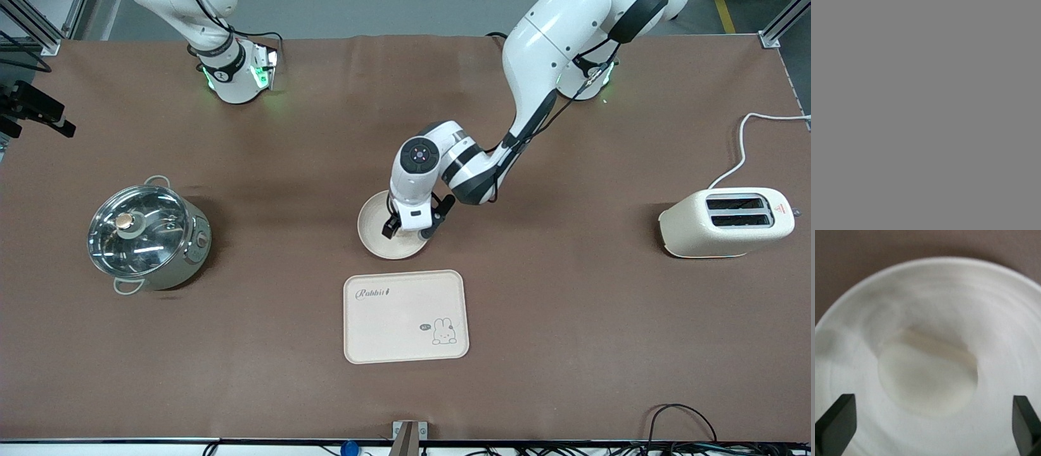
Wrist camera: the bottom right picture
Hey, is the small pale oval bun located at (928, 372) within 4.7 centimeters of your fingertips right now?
Yep
